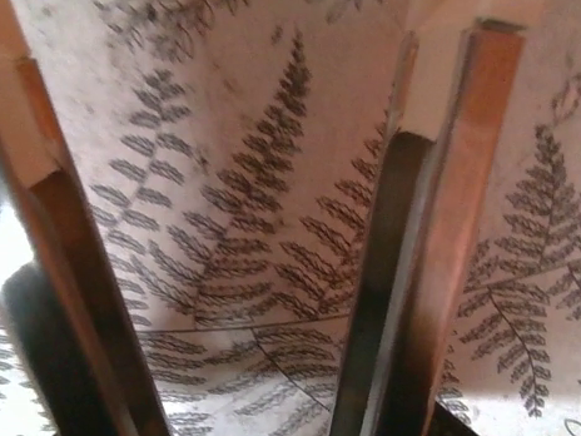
Depth-wise, of the surface at [175, 390] and the surface at [219, 58], the nearer is the surface at [219, 58].
From the lens, the surface at [359, 287] is about 3.5 inches away.
The camera's distance to the surface at [312, 130] comes out to 3.3 inches.
From where the picture was taken, the surface at [284, 320] is about 3.8 inches away.
The segment joining the surface at [312, 130] and the surface at [549, 178] has a length of 1.6 inches.
